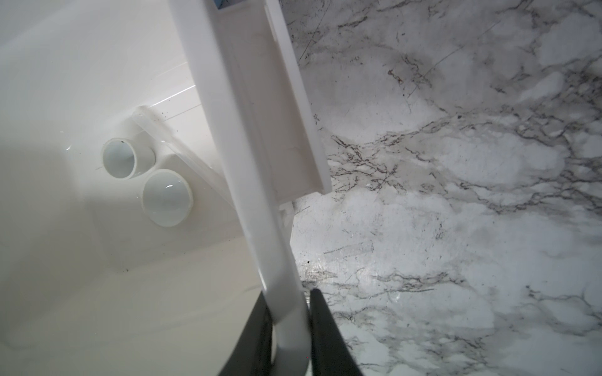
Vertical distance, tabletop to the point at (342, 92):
0 mm.
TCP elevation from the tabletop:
158 mm.
